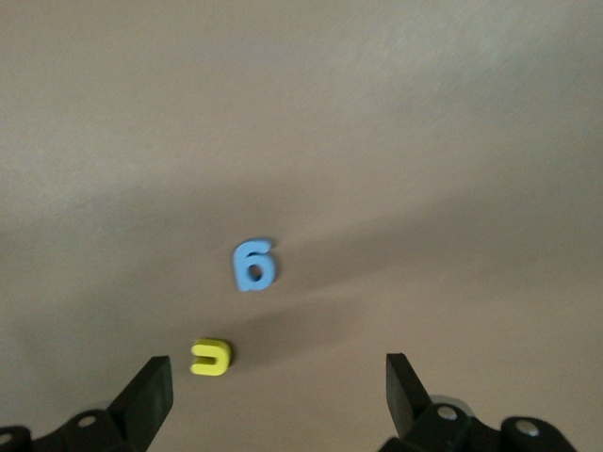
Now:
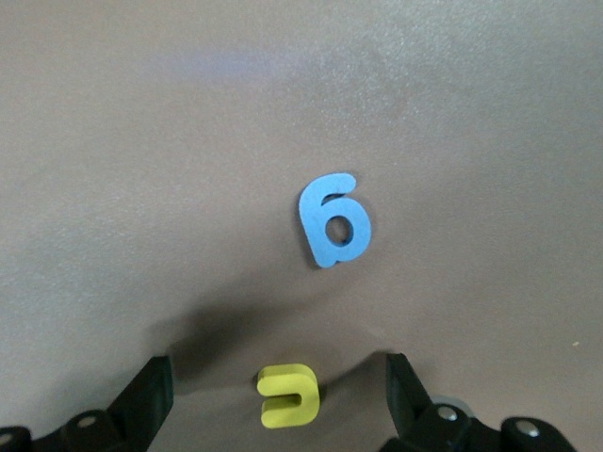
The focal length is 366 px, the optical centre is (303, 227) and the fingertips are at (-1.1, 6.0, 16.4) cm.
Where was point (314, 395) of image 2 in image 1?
[224, 360]
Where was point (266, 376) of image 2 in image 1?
[199, 344]
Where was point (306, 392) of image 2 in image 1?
[221, 357]
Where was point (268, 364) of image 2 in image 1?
[202, 337]
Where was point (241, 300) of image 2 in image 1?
[192, 298]
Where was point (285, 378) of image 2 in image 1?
[210, 347]
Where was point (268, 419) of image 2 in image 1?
[195, 368]
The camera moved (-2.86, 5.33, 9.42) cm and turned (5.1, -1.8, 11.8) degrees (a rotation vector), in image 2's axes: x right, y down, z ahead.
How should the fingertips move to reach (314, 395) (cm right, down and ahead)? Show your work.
Match in image 1: (224, 360)
Lens distortion: small
Corrected for the turn = (224, 360) rotated by (-5.1, 1.8, -11.8) degrees = (266, 410)
Disparity in x = 266 − 314 = -48 px
Pixels from centre = 266 − 303 = -37 px
Depth = (focal length × move right − pixels from centre × move ahead) ÷ disparity = (366 × (-2.86) − (-37) × 9.42) ÷ (-48) = (-1046.76 − (-348.54)) ÷ (-48) = -698.22 ÷ (-48) = 14.5 cm
Right of the camera = (x − centre x) × depth ÷ focal length = (314 − 303) × 14.5 ÷ 366 = 0.4 cm
Down from the camera = (y − centre y) × depth ÷ focal length = (395 − 227) × 14.5 ÷ 366 = 6.7 cm
From the fingertips = (right, down, depth) − fingertips = (0.4, 6.7, 14.5) − (-1.1, 6.0, 16.4) = (1.5, 0.7, -1.9) cm
Between the fingers? yes
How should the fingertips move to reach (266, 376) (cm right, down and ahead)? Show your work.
Match in image 1: (199, 344)
Lens distortion: small
Corrected for the turn = (199, 344) rotated by (-5.1, 1.8, -11.8) degrees = (238, 398)
Disparity in x = 238 − 266 = -28 px
Pixels from centre = 238 − 303 = -65 px
Depth = (focal length × move right − pixels from centre × move ahead) ÷ disparity = (366 × (-2.86) − (-65) × 9.42) ÷ (-28) = (-1046.76 − (-612.3)) ÷ (-28) = -434.46 ÷ (-28) = 15.5 cm
Right of the camera = (x − centre x) × depth ÷ focal length = (266 − 303) × 15.5 ÷ 366 = -1.6 cm
Down from the camera = (y − centre y) × depth ÷ focal length = (376 − 227) × 15.5 ÷ 366 = 6.3 cm
From the fingertips = (right, down, depth) − fingertips = (-1.6, 6.3, 15.5) − (-1.1, 6.0, 16.4) = (-0.5, 0.3, -0.9) cm
Between the fingers? yes
